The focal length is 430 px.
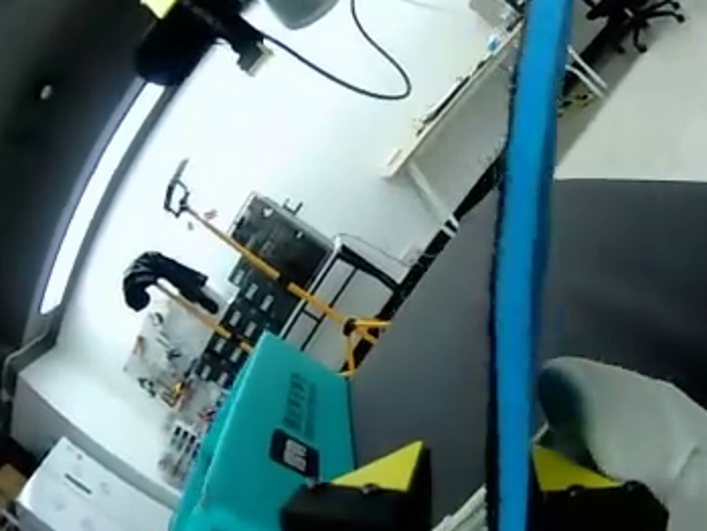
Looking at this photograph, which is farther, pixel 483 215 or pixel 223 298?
pixel 223 298

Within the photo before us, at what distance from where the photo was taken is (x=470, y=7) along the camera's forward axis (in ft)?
9.266

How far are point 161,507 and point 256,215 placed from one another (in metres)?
2.605

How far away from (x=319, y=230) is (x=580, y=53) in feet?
8.290

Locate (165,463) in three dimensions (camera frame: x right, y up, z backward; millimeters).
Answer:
(-1827, -1686, -3327)

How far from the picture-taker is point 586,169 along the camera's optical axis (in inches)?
79.39

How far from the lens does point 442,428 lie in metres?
0.346

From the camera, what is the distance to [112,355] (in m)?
3.354

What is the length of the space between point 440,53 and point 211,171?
6.205 feet

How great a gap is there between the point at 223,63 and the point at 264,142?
732 mm

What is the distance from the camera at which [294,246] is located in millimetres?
2756

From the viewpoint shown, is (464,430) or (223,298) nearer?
(464,430)

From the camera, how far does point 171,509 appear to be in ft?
10.049

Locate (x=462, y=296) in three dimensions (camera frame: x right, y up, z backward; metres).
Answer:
(0.126, -0.036, -0.480)

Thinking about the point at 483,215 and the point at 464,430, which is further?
the point at 483,215

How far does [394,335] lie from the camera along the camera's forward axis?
24.28 inches

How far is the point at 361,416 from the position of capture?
0.538m
